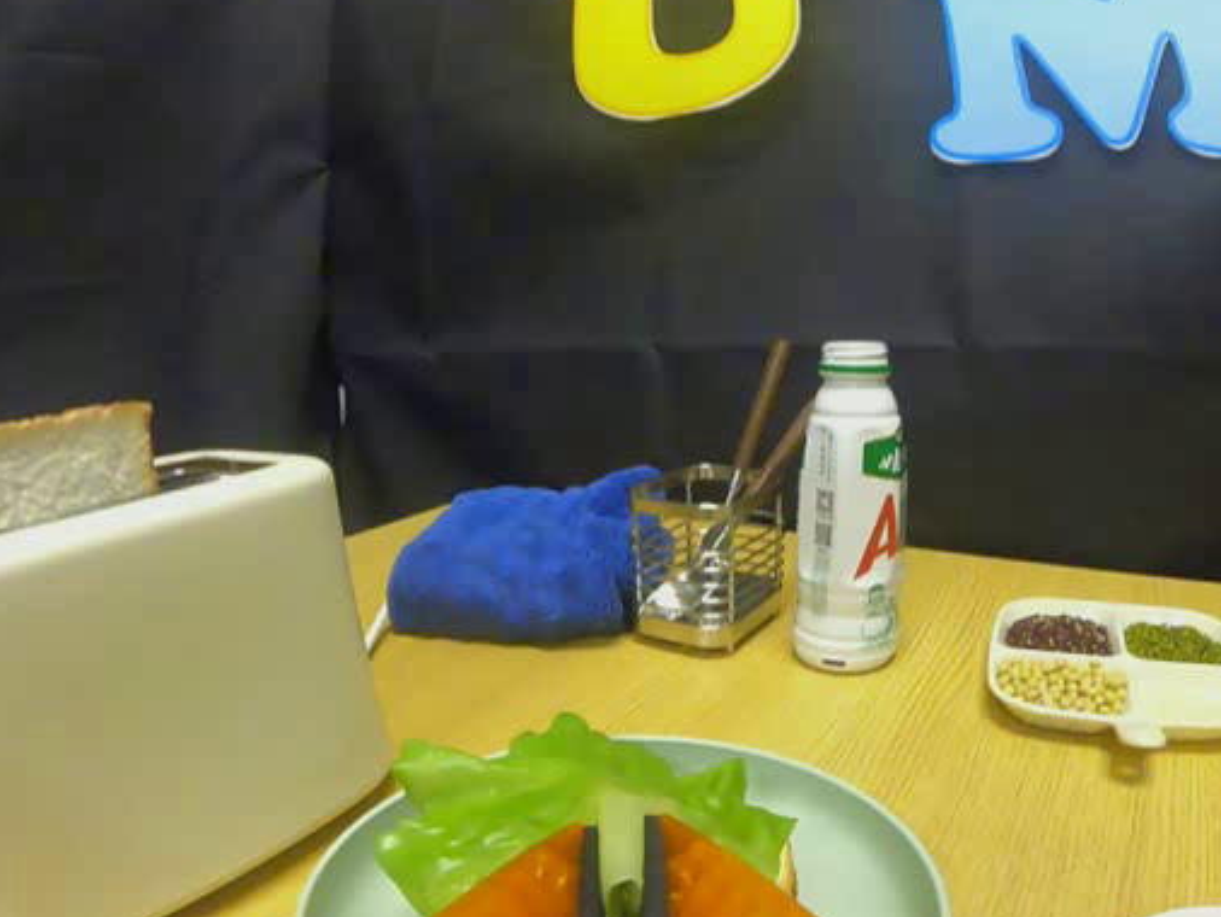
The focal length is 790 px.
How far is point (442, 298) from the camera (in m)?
0.933
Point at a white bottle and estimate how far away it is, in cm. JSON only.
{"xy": [853, 512], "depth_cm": 42.2}
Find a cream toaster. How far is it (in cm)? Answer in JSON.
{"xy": [100, 717], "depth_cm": 20.8}
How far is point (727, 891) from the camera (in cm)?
11.7
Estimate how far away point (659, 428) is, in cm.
79.9
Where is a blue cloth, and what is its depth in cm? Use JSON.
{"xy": [522, 558], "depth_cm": 50.1}
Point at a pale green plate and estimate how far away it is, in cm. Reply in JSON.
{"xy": [874, 879], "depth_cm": 25.1}
